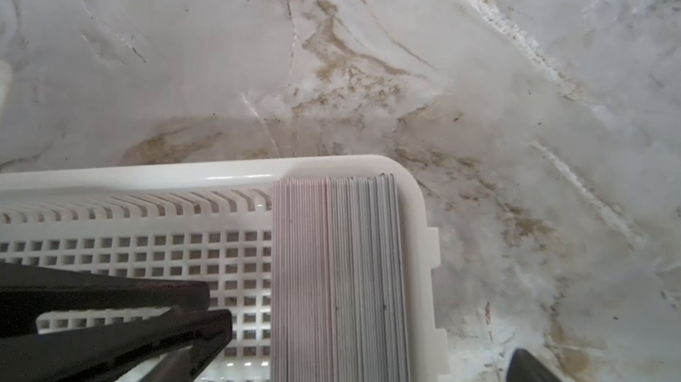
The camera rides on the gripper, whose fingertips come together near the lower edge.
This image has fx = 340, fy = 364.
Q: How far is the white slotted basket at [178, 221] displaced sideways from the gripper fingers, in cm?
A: Estimate: 9.1cm to the left.
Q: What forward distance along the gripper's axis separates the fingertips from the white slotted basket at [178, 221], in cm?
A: The white slotted basket at [178, 221]: 8.4cm.
